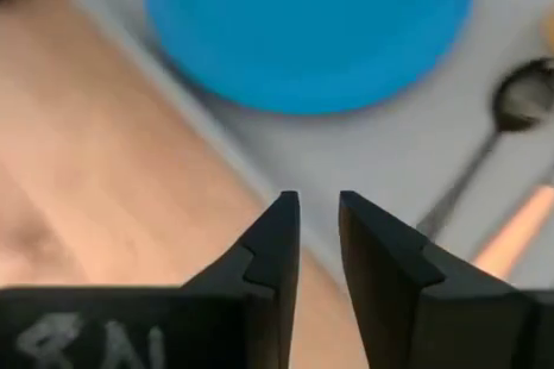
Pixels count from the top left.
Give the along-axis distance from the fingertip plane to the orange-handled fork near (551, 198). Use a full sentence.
In the pointing direction, the distance still to close between the jaws and the orange-handled fork near (551, 198) is 125mm.

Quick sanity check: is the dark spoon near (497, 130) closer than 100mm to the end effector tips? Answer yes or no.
no

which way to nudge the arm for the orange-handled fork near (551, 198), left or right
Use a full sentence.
Measured against the claw, the orange-handled fork near (551, 198) lies right.

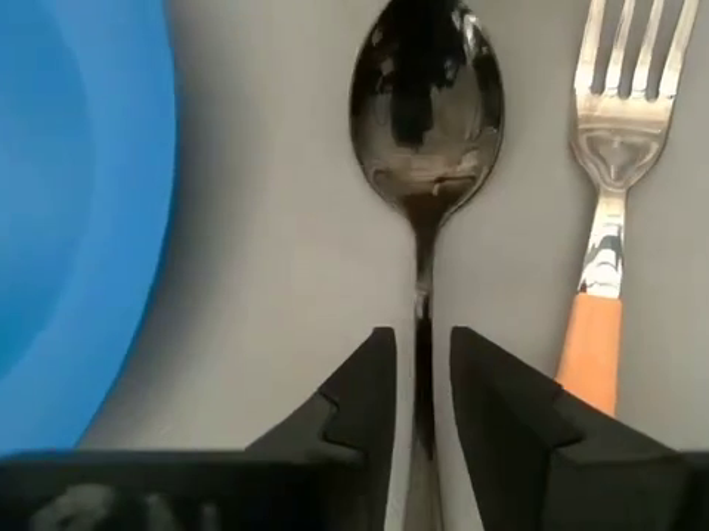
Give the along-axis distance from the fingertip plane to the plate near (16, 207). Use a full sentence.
In the pointing direction, the distance still to close between the jaws and the plate near (16, 207) is 41mm.

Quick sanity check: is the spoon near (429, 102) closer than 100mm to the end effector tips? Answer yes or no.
yes

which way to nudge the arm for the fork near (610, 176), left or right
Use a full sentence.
Measured against the claw, the fork near (610, 176) lies right.

